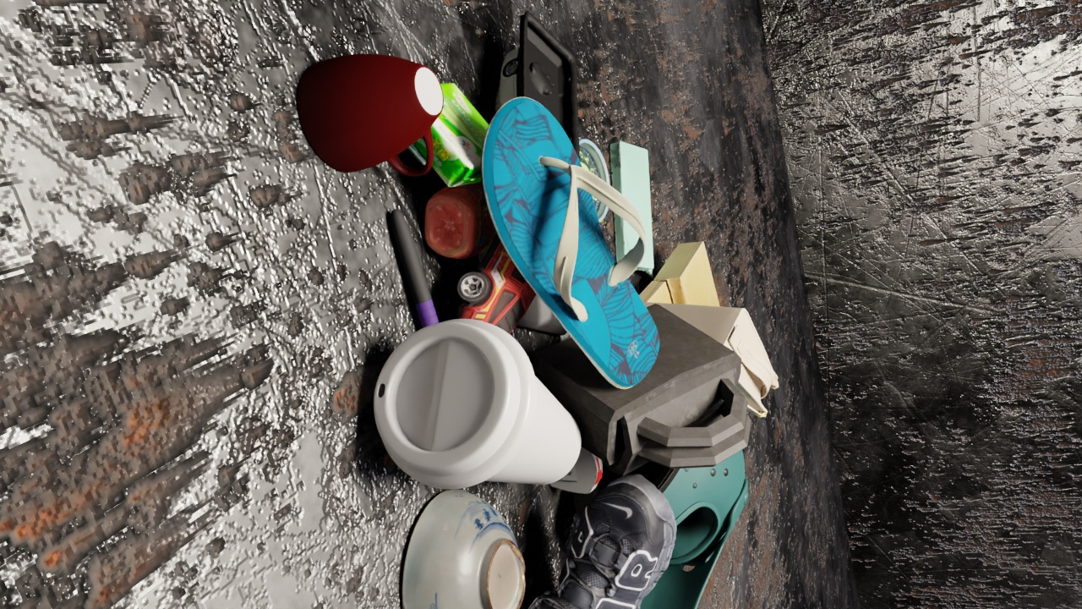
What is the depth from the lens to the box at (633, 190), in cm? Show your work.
Opposite edges: (631, 143), (637, 270)
Physical size across the line of sight ~ 19.1 cm
Size in pixels = sqrt((637 - 631)**2 + (270 - 143)**2) = 127 px
Focal length ~ 780 px
Depth = focal length * physical size / size in pixels = 780 * 19.1 / 127 = 117.3 cm
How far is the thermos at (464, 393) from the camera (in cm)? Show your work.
Opposite edges: (374, 416), (572, 416)
Physical size across the line of sight ~ 17.1 cm
Size in pixels = 572 - 374 = 198 px
Depth = focal length * physical size / size in pixels = 780 * 17.1 / 198 = 67.4 cm
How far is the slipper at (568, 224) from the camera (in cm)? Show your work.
Opposite edges: (489, 129), (660, 344)
Physical size across the line of sight ~ 24.5 cm
Size in pixels = sqrt((660 - 489)**2 + (344 - 129)**2) = 275 px
Depth = focal length * physical size / size in pixels = 780 * 24.5 / 275 = 69.5 cm
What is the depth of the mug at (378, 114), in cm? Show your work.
Opposite edges: (296, 107), (442, 107)
Physical size across the line of sight ~ 11.3 cm
Size in pixels = 442 - 296 = 146 px
Depth = focal length * physical size / size in pixels = 780 * 11.3 / 146 = 60.4 cm
